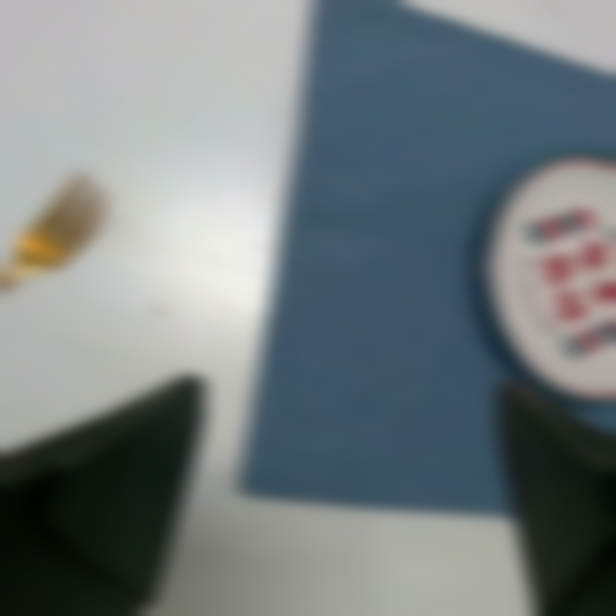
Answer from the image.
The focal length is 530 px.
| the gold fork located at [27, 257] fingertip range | 261 millimeters |
